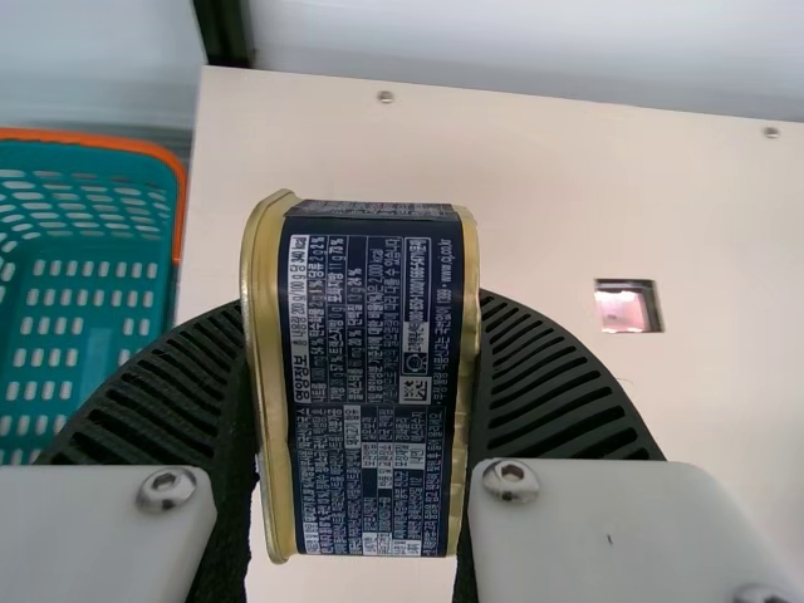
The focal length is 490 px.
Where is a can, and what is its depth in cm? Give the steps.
Pixel: (378, 391)
Edges: (253, 377), (474, 369)
Size in the image = sqrt((474 - 253)**2 + (377 - 369)**2) = 221 px
Actual size ~ 4.6 cm
Distance = focal length * actual size / size in the image = 490 * 4.6 / 221 = 10.2 cm
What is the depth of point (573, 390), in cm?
9.2
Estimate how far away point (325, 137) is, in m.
0.447
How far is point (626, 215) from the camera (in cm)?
48.2
